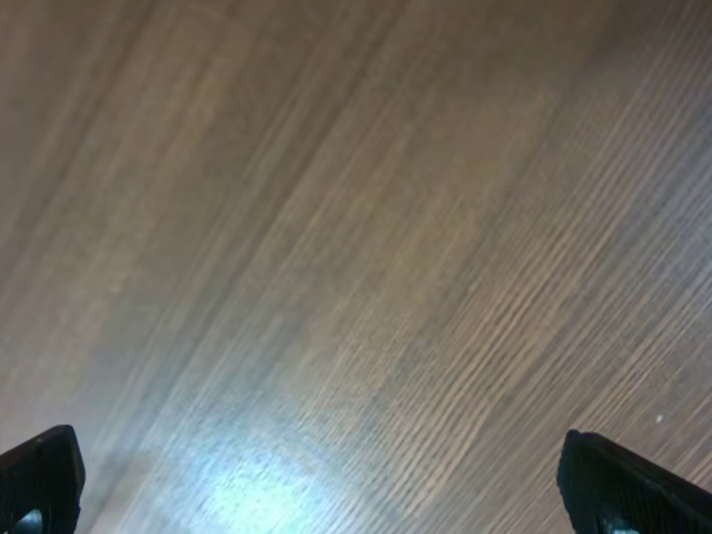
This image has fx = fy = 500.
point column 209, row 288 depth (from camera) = 26.5 centimeters
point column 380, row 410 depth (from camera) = 25.1 centimeters
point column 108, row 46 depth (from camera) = 26.9 centimeters
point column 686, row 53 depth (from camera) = 21.6 centimeters
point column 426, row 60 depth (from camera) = 23.6 centimeters
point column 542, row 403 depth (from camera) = 23.5 centimeters
